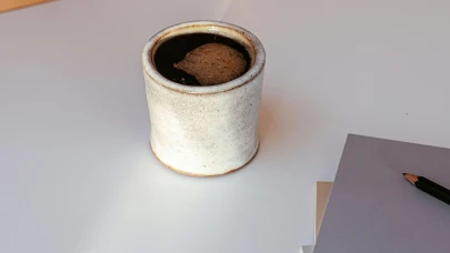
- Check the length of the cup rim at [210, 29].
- 7.9 cm
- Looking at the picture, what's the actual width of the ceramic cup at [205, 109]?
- 7.2 cm
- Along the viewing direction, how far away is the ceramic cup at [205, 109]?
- 80.9 cm
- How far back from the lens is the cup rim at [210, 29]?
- 86.0 cm
